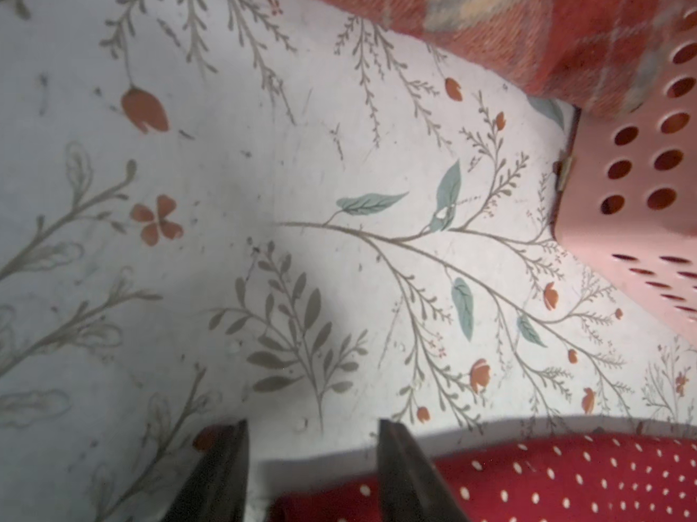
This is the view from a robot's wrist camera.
> From the tips of the fingers, how far is it to the pink basket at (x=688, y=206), in meters? A rough figure will do.
0.14 m, roughly.
